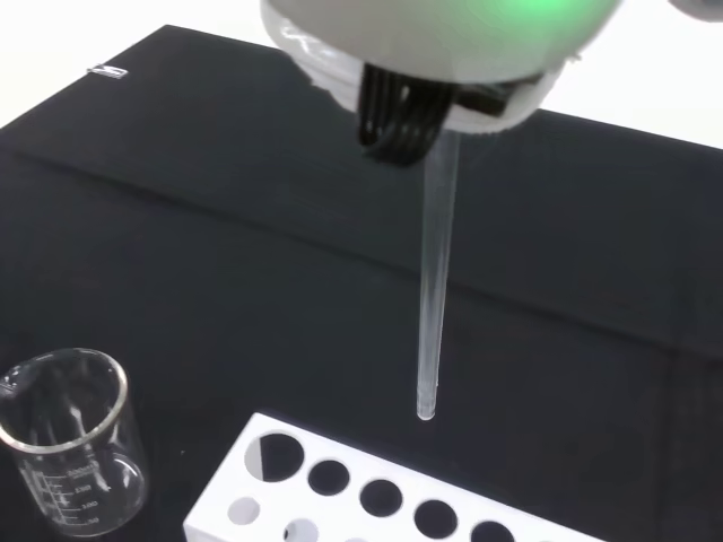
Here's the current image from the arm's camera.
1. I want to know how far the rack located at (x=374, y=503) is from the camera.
about 37.3 centimeters
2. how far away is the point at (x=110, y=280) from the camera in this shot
about 58.2 centimeters
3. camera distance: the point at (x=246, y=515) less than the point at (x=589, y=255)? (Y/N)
Y
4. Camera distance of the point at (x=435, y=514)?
about 40.3 centimeters
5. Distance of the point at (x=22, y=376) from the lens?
about 39.7 centimeters
